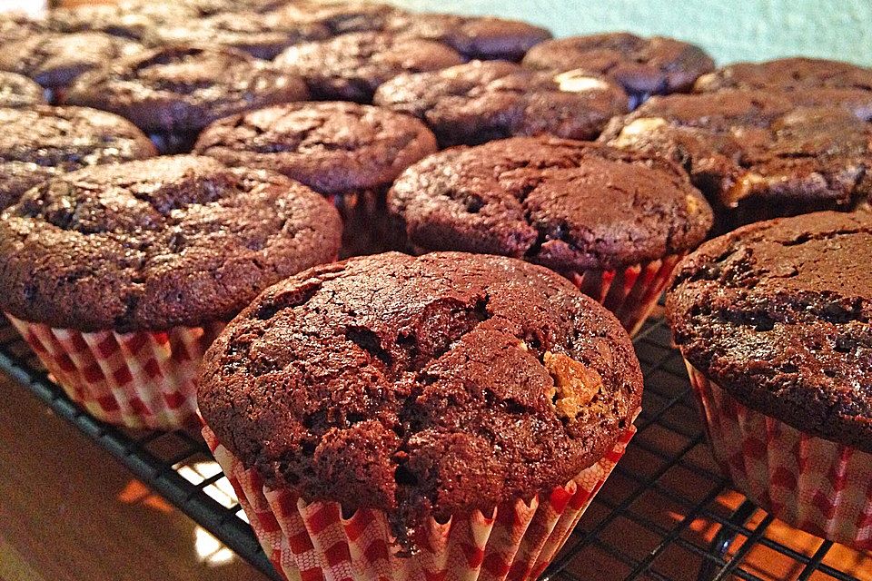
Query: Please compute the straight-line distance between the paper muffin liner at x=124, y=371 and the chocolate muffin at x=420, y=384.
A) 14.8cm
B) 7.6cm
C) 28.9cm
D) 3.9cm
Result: B
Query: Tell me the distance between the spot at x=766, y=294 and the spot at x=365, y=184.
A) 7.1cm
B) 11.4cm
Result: B
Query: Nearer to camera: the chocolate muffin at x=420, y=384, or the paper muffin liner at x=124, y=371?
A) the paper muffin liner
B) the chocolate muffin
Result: B
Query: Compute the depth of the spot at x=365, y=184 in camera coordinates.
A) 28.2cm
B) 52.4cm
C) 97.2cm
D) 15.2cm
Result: A
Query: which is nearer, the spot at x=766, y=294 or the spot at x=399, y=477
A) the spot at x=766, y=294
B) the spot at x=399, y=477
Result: B
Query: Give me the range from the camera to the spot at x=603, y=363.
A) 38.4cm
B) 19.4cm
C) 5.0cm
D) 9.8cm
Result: B
